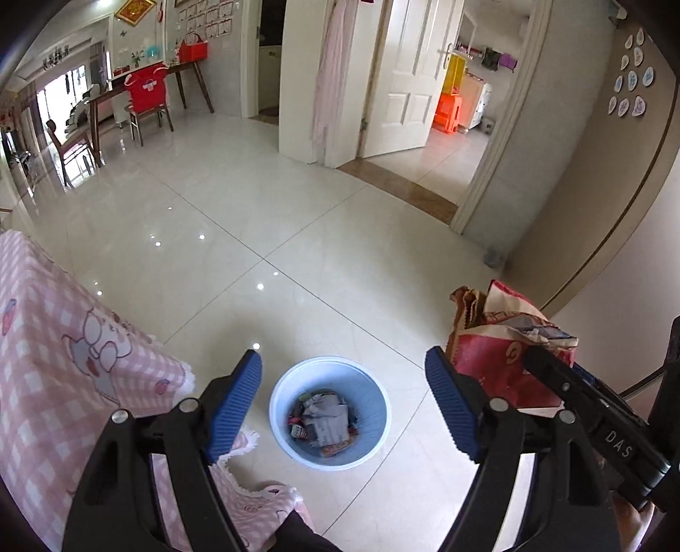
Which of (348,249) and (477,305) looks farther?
(348,249)

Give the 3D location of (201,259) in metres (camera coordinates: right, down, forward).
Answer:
(-0.582, -0.107, 0.974)

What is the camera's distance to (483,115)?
9.970ft

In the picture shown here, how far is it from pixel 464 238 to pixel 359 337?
845 mm

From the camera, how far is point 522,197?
0.98m

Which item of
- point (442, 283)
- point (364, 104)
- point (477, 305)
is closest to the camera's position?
point (477, 305)

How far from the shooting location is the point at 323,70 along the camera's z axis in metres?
1.03

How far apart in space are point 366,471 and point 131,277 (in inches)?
45.82

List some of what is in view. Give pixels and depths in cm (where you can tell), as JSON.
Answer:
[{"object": "light blue waste bin", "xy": [376, 397], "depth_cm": 54.9}, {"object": "white door", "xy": [408, 77], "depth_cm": 133.2}, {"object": "pink checked cloth", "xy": [63, 340]}]

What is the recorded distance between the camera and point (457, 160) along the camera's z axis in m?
2.02

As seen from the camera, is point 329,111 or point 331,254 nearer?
point 331,254

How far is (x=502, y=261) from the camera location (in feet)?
4.01

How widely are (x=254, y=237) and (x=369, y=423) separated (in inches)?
34.26

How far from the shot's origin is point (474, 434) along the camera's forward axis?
6.6cm

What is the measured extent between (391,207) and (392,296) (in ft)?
1.93

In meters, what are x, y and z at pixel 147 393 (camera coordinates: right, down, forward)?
(-0.242, 0.135, 0.238)

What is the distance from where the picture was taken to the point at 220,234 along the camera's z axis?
3.528ft

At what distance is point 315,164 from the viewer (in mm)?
1551
